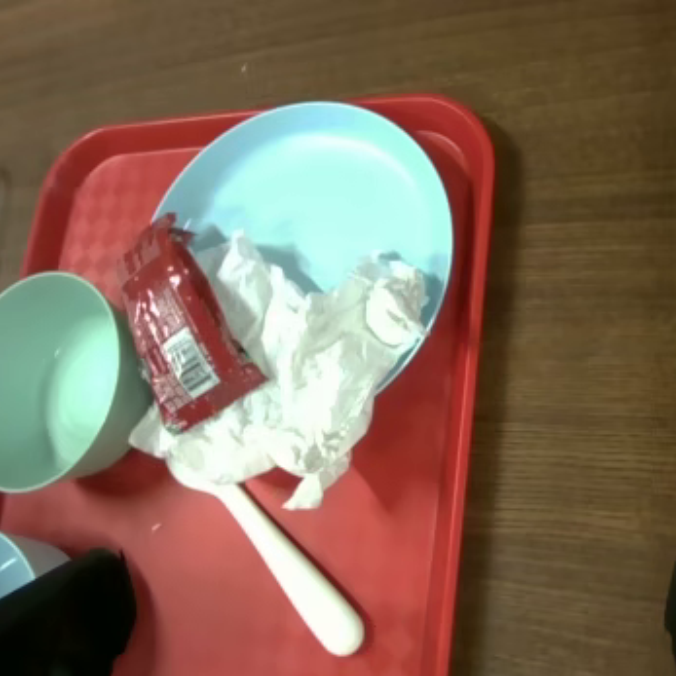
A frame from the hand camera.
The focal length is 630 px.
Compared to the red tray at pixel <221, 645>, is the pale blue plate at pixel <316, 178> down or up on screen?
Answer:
up
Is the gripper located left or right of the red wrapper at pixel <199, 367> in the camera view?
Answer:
right
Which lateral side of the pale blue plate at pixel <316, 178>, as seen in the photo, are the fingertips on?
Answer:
right
